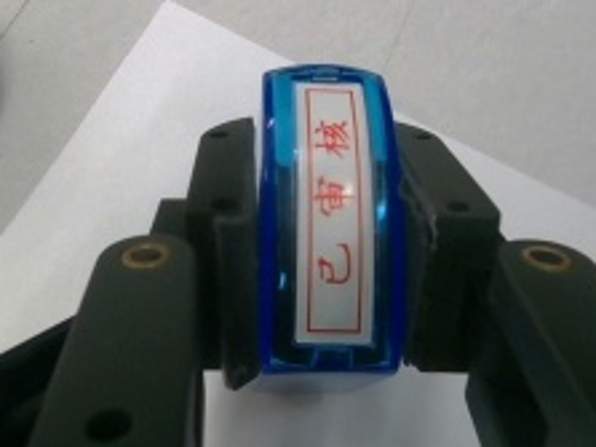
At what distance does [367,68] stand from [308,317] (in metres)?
0.086

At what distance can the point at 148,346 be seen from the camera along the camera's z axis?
6.2 centimetres

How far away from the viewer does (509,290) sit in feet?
0.247

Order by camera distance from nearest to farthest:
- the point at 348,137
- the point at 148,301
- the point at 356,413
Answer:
the point at 148,301
the point at 348,137
the point at 356,413

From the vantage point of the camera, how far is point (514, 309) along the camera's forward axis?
2.90 inches

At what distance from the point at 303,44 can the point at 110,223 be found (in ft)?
0.222

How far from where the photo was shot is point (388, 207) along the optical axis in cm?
9.0

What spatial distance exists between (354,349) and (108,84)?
0.307 ft

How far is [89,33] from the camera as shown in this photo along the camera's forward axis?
14.6 cm

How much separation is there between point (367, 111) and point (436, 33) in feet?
0.248

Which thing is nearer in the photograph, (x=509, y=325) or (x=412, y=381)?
(x=509, y=325)

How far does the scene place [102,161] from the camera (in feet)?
0.444

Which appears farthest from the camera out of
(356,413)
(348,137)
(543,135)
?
(543,135)

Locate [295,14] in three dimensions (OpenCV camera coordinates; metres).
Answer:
(-0.001, -0.055, 0.155)

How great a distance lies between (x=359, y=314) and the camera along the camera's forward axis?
0.088m

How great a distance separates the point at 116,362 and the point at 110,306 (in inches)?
0.40

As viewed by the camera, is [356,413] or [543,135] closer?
[356,413]

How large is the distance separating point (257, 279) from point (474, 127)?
0.089 metres

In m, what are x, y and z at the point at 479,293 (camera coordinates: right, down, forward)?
(0.026, 0.010, 0.085)

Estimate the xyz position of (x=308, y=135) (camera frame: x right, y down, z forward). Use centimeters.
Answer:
(0.2, -1.4, 9.1)

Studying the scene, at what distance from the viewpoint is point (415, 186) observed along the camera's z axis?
0.300 ft

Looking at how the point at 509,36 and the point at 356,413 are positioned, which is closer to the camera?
the point at 356,413

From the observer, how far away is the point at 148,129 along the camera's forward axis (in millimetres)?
139
